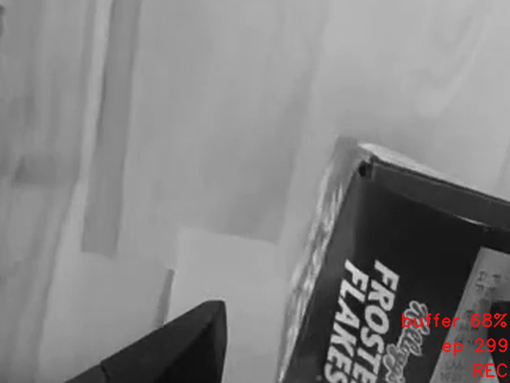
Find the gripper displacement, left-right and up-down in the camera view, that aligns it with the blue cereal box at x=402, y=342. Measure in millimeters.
8 mm right, then 5 mm down.

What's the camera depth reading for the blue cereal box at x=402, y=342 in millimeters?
Roughly 112 mm.

